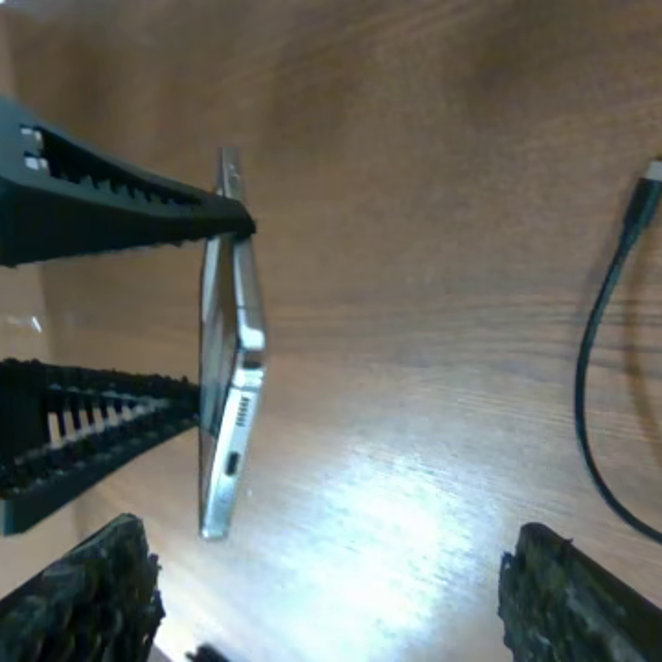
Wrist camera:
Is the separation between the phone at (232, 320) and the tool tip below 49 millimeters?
no
